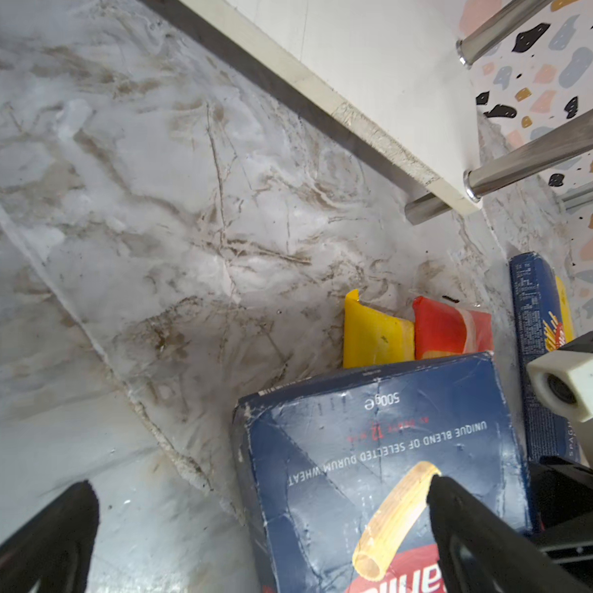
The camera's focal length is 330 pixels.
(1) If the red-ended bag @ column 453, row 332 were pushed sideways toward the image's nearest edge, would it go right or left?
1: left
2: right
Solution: 2
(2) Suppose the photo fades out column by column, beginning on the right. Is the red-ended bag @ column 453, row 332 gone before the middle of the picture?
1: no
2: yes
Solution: 2
